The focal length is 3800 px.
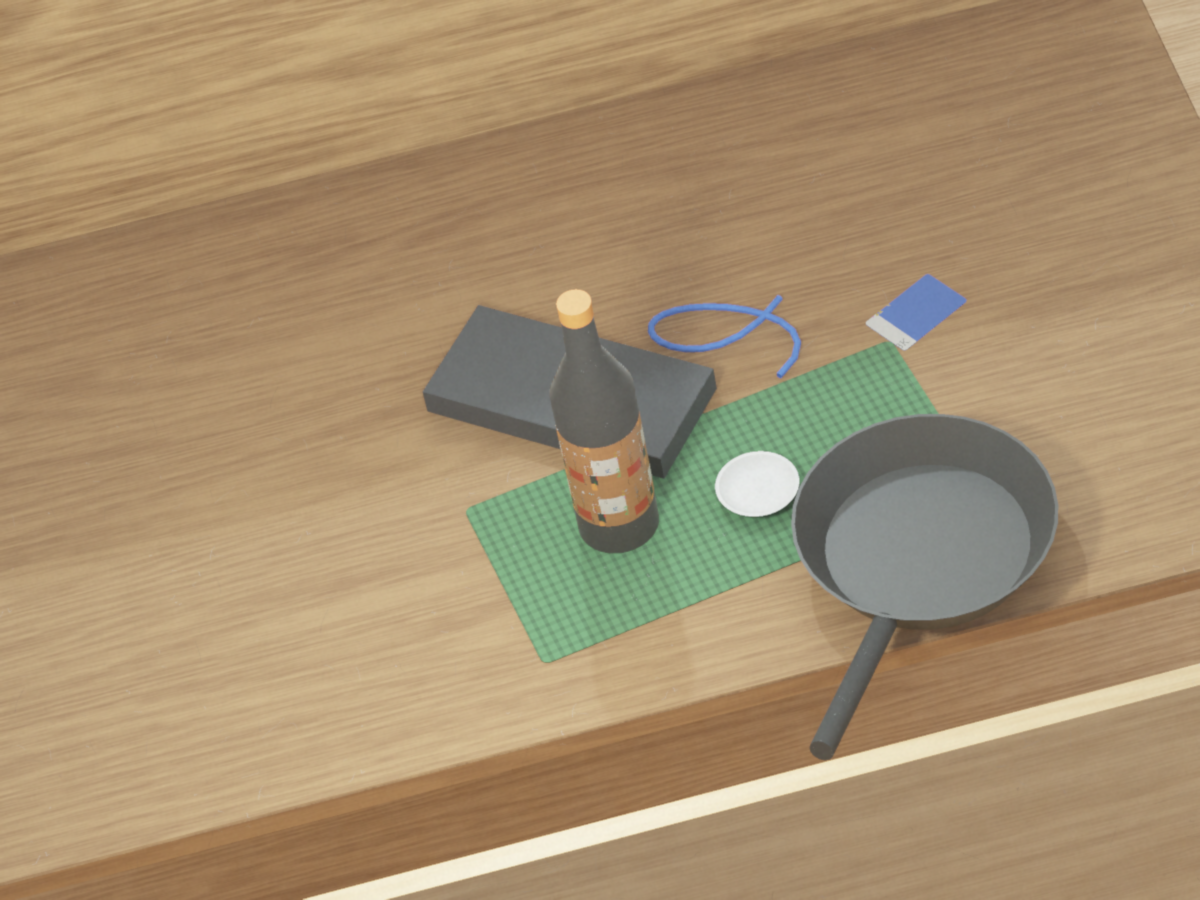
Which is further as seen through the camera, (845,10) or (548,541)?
(845,10)

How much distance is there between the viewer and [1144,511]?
11.301 feet

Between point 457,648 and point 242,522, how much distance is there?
10.64 inches

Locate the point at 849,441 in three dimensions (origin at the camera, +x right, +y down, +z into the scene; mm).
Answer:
(229, -8, 3487)

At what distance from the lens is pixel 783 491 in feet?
11.51

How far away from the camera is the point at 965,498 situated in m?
3.48

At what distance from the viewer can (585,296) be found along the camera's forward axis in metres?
3.29

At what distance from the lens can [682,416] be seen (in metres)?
3.55

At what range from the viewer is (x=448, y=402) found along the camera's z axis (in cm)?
360.9

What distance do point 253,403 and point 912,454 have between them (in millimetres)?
649

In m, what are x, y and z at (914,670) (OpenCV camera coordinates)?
(0.340, 0.239, 4.114)

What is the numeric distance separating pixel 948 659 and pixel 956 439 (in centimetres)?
67.1

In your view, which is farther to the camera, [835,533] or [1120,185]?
[1120,185]

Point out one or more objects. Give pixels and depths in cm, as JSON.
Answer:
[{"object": "bottle", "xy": [601, 436], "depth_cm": 336.8}, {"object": "pan", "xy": [919, 533], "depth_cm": 345.6}]

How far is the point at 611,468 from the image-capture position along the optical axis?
3402 mm

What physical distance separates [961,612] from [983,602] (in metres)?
0.06

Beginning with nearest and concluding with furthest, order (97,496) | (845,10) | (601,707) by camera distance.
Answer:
(601,707), (97,496), (845,10)

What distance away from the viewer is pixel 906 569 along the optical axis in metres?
3.43
